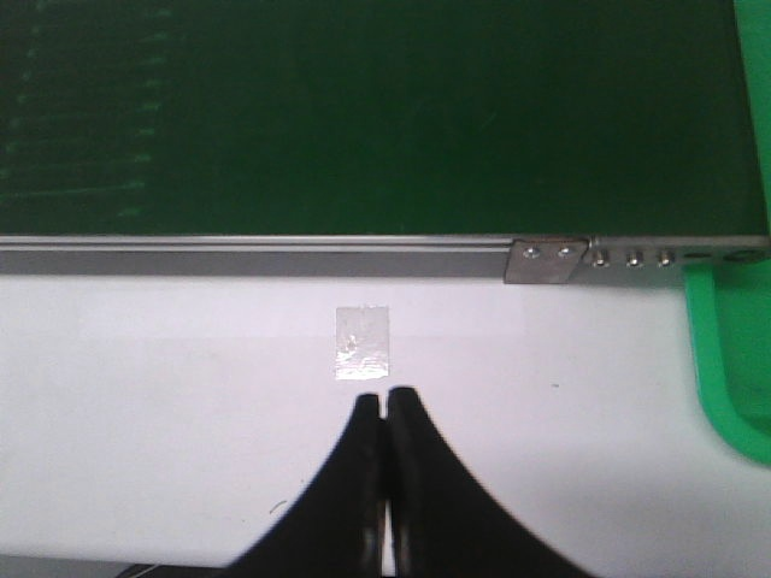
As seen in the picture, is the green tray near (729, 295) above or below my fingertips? above
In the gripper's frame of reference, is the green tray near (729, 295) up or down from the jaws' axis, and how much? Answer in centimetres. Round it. 5 centimetres down
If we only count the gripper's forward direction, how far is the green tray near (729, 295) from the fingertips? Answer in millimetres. 190 millimetres
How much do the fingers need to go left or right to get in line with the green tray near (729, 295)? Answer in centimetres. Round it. 18 centimetres to the right
